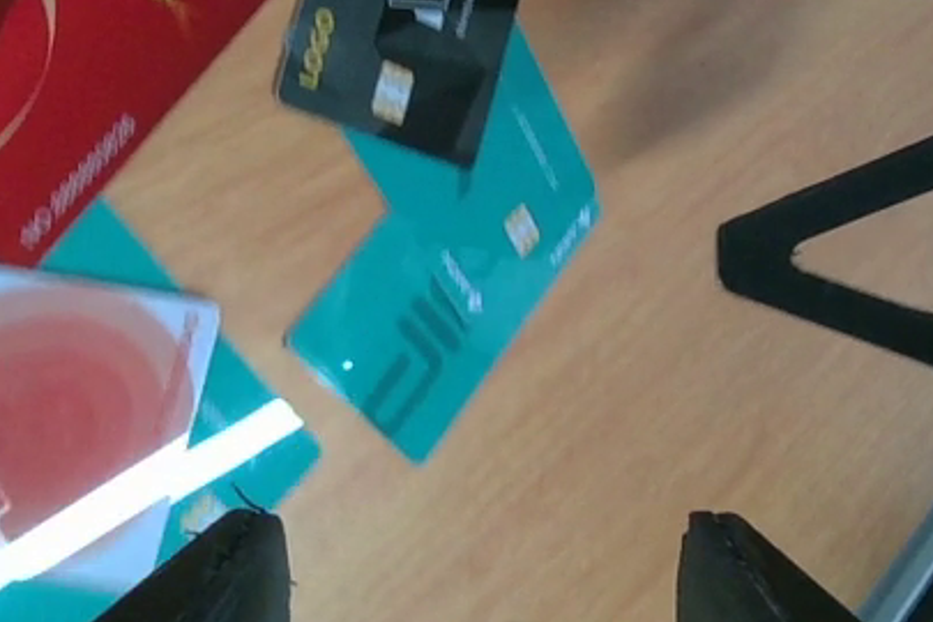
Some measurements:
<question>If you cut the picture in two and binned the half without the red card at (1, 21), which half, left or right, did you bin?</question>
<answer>right</answer>
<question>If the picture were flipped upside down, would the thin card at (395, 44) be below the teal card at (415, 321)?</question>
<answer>yes</answer>
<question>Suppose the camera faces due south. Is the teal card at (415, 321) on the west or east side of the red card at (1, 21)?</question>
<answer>west</answer>
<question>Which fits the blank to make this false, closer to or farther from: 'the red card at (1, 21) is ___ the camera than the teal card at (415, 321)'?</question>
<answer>farther from</answer>
